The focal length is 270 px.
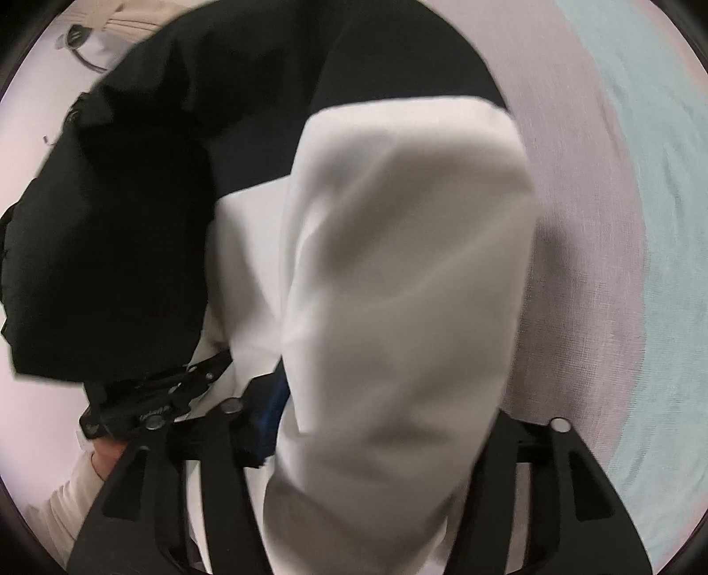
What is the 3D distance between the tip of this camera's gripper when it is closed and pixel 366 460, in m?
0.07

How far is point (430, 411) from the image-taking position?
0.06m

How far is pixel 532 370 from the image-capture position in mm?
124

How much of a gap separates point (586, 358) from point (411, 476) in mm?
120

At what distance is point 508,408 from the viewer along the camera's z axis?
129mm

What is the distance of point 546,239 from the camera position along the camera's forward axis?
0.398 ft

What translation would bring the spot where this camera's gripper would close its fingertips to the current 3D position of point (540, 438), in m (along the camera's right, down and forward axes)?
(0.052, 0.008, -0.071)

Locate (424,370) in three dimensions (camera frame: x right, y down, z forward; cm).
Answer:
(1.5, 1.9, 6.0)

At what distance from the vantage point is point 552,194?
11.9cm

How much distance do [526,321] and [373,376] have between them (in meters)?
0.11

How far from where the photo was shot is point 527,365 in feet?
0.41

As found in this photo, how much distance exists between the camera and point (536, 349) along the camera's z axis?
0.12 metres

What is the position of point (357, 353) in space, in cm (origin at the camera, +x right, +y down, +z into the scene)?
(-0.1, 1.5, 6.2)

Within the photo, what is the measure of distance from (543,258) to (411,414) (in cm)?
11.7

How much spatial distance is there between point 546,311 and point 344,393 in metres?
0.12

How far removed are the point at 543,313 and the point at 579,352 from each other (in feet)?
0.10

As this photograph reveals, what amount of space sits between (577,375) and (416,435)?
4.64 inches

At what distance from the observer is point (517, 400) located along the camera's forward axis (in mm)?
127

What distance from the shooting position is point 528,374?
0.12 metres

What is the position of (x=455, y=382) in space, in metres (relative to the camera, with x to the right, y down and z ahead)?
(0.023, 0.023, 0.060)
